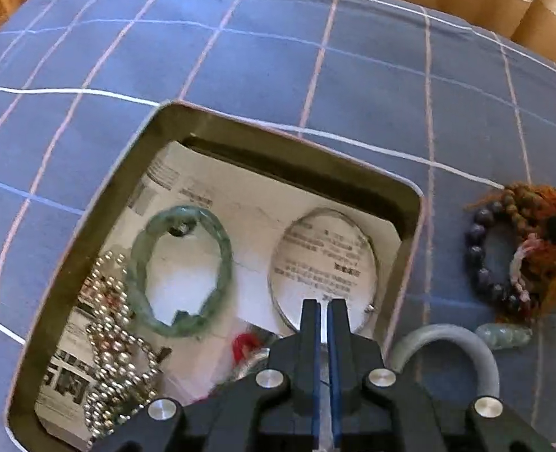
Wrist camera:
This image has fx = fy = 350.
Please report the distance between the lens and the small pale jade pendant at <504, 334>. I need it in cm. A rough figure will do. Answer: Its depth is about 17 centimeters.
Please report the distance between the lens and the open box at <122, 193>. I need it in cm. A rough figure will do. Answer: Its depth is about 18 centimeters.
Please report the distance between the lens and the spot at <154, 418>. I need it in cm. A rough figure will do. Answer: Its depth is about 7 centimeters.
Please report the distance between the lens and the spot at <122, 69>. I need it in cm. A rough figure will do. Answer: Its depth is about 24 centimeters.
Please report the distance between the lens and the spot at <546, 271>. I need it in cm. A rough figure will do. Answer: Its depth is about 17 centimeters.
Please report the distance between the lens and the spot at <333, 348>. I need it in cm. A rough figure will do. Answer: Its depth is about 9 centimeters.
